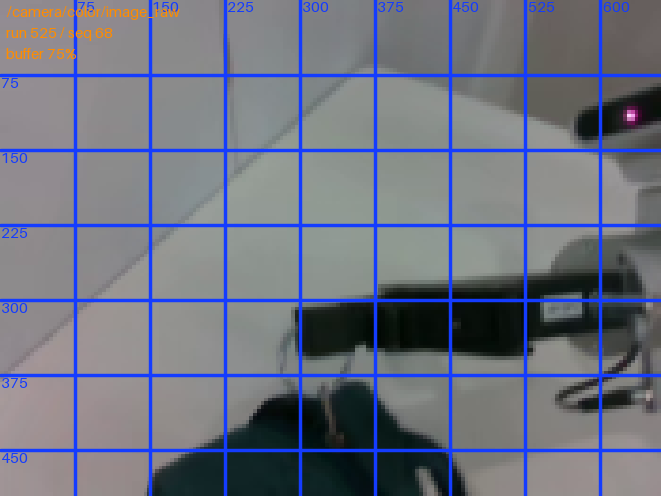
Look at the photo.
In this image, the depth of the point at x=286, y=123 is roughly 26.0 in.
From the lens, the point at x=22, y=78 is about 14.4 in away.
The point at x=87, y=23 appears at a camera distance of 15.3 in.
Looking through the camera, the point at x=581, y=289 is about 12.3 in away.
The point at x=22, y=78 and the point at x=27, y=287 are 6.1 in apart.
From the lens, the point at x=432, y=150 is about 26.1 in away.
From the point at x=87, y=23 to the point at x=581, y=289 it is 12.7 in.
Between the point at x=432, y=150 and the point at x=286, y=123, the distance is 6.1 in.
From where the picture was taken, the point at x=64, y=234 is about 17.9 in away.
